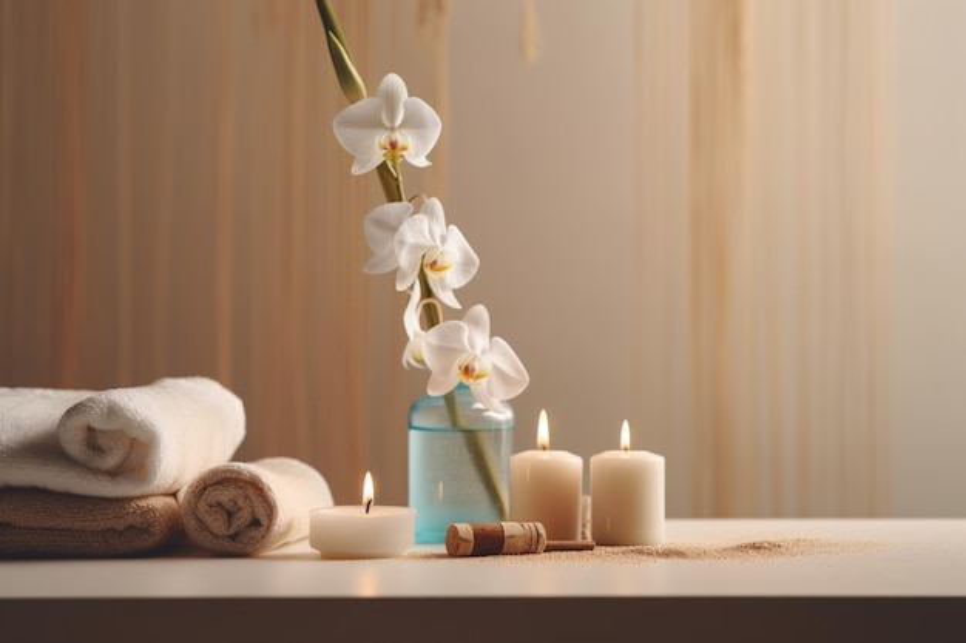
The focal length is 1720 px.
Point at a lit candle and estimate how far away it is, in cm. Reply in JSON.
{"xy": [547, 488], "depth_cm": 137.8}
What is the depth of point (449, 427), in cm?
140.4
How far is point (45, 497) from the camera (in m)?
1.280
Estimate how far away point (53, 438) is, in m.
1.303
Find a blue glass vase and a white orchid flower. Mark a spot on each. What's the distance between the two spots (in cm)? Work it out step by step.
Blue glass vase: pixel (457, 463), depth ≈ 140.0 cm
White orchid flower: pixel (434, 253), depth ≈ 136.8 cm
Difference in the image plane ≈ 17.1 cm
Depth difference = 140.0 − 136.8 = 3.2 cm
Straight-line distance = √(difference in the image plane² + depth difference²) = √(17.1² + 3.2²) = 17.4 cm
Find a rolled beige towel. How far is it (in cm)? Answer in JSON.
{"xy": [252, 504], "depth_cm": 130.1}
